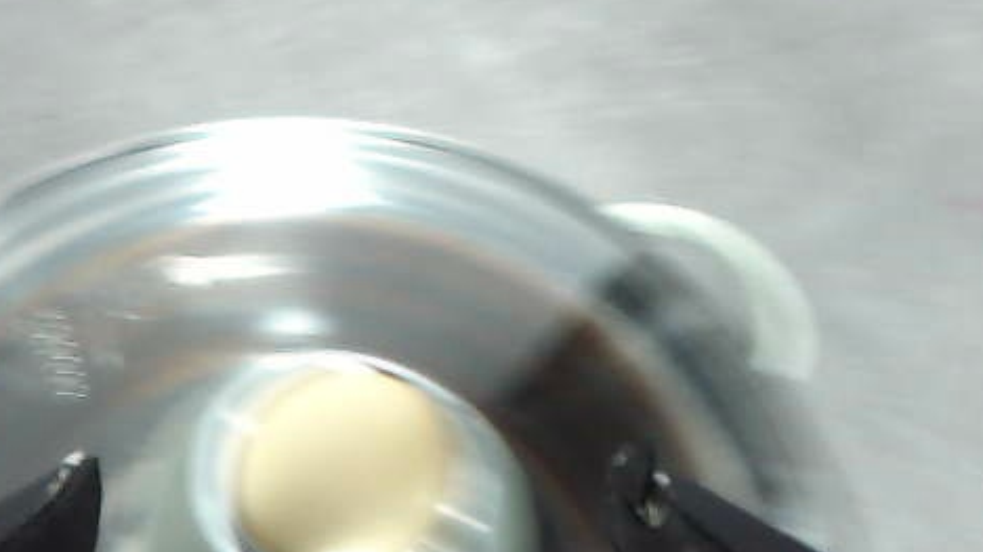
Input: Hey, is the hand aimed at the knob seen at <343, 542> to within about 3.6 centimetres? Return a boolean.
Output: true
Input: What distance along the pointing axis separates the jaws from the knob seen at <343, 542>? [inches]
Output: 0.4 inches from the fingertips.
